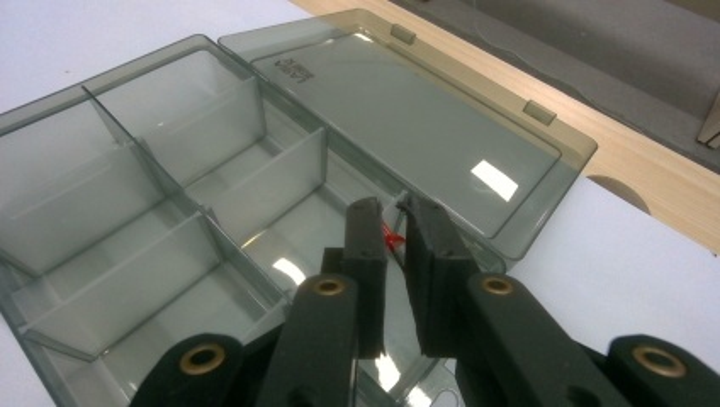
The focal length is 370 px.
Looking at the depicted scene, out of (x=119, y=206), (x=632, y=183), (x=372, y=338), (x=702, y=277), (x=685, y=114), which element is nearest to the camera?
(x=372, y=338)

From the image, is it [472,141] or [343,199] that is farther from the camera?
[472,141]

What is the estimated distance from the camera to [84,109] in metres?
0.176

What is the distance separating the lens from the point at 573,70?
4.737ft

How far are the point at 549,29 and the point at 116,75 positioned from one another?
1831mm

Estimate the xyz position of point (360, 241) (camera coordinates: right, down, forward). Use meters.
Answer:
(0.000, 0.008, 0.080)

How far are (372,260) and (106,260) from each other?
15.1cm

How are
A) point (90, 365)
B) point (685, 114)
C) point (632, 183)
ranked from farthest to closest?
point (685, 114) → point (632, 183) → point (90, 365)

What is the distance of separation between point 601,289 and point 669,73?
1829mm

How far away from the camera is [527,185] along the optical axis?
21.1 cm

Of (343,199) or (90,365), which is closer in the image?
(90,365)

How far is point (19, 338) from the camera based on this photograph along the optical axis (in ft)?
0.358

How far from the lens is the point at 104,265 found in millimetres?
166

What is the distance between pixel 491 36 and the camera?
1.517 meters

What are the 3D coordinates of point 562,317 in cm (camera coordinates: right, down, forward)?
(9.5, 5.3, 17.1)

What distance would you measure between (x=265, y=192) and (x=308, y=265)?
0.129 feet

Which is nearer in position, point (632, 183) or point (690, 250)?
point (690, 250)

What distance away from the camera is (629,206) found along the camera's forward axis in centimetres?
21.0

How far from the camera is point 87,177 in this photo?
0.485 feet

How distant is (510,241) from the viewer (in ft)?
0.623

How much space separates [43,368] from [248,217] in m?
0.084

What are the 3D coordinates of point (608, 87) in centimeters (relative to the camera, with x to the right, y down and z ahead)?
(95.3, -44.5, 140.1)

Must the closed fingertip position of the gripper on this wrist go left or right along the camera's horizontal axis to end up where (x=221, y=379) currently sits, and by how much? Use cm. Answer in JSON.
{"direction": "left", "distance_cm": 2.8}

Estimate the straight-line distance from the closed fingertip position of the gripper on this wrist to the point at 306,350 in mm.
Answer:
63

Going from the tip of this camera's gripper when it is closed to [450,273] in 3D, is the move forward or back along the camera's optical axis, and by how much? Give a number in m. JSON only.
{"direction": "back", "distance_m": 0.039}

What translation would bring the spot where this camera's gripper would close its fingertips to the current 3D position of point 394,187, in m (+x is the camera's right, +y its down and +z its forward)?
(0.006, -0.014, 0.048)

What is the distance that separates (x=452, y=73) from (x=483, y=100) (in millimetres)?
31
